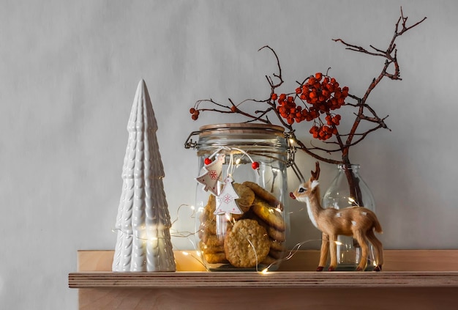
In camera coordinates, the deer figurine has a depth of 112 cm.
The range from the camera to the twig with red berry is 117 cm.
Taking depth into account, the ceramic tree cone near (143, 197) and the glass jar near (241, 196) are 13 cm apart.
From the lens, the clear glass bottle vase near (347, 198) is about 118 cm away.
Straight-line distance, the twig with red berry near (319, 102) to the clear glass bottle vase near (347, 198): 14 cm.
